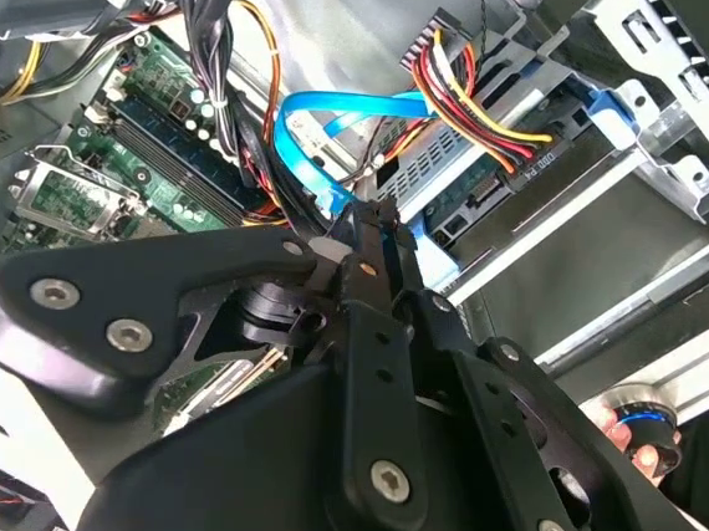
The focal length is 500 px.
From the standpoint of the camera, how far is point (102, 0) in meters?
0.206

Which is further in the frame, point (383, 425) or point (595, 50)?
point (595, 50)

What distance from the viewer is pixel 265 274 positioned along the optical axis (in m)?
0.101

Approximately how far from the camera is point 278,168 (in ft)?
0.852

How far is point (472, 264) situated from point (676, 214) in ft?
0.311

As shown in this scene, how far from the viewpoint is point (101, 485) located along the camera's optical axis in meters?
0.054

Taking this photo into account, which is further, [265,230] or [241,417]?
[265,230]

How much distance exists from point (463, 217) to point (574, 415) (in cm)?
9.4

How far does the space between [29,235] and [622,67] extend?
366 mm

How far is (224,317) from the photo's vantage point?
10.4 cm

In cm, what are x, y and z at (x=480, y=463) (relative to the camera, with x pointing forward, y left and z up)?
(7.7, -2.0, -3.1)

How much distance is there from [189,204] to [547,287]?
232 millimetres

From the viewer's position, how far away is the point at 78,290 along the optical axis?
7.1 cm

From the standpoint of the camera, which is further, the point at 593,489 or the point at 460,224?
the point at 460,224

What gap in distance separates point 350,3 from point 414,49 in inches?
5.20

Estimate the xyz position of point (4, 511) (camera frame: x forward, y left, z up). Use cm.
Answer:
(27.7, 20.3, -14.3)

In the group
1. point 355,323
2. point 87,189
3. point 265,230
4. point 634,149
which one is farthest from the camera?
point 87,189

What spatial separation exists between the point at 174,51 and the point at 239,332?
0.243 metres

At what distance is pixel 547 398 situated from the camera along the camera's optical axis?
0.107 metres

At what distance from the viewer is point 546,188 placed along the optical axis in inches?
7.01

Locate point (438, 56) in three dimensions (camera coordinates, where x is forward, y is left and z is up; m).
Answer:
(0.167, -0.028, 0.070)

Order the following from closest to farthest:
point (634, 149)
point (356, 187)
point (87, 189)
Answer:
point (634, 149)
point (356, 187)
point (87, 189)

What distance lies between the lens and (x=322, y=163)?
1.070ft
